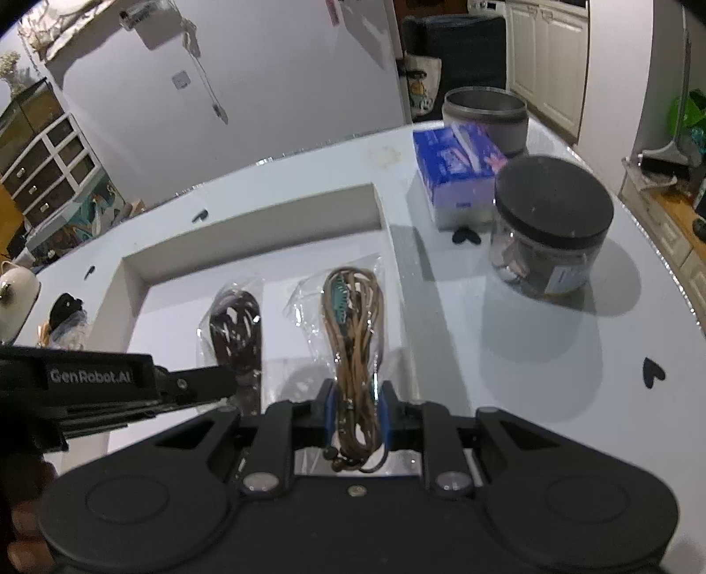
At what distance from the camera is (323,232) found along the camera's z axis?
331 mm

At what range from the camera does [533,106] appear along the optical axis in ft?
5.82

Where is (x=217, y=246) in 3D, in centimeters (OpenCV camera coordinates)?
(-15.7, -6.6, 33.5)

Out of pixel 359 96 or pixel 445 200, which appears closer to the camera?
pixel 445 200

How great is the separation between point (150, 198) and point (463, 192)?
4.346 ft

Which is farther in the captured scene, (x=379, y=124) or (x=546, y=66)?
(x=546, y=66)

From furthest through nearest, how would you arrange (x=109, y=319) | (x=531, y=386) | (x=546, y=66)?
(x=546, y=66) > (x=109, y=319) > (x=531, y=386)

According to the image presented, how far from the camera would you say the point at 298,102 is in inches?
36.32

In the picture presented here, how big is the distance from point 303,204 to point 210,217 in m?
0.19

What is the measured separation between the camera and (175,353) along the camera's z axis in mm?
291

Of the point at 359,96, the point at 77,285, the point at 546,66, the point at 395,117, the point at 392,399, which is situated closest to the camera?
the point at 392,399

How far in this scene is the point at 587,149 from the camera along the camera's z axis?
4.493ft

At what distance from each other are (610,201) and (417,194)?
21.1 centimetres

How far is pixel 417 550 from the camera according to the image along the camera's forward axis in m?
0.04

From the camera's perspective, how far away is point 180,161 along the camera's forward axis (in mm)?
1017

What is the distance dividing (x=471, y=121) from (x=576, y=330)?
10.49 inches

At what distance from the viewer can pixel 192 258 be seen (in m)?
0.34

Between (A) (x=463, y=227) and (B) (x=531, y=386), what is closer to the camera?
(B) (x=531, y=386)

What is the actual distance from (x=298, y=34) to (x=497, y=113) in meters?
0.80

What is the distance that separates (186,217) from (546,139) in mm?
546

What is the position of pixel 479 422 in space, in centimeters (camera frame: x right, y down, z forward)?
(3.3, 3.2, 8.3)

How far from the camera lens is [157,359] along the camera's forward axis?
29.3 cm

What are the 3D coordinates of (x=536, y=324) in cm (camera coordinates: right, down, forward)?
(14.1, 1.4, 23.5)
